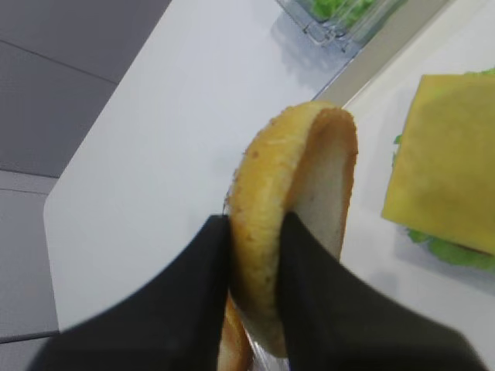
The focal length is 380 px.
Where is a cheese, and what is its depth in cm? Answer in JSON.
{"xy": [445, 162], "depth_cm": 20.7}
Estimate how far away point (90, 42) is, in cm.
78.3
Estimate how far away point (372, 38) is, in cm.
28.4
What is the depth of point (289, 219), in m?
0.110
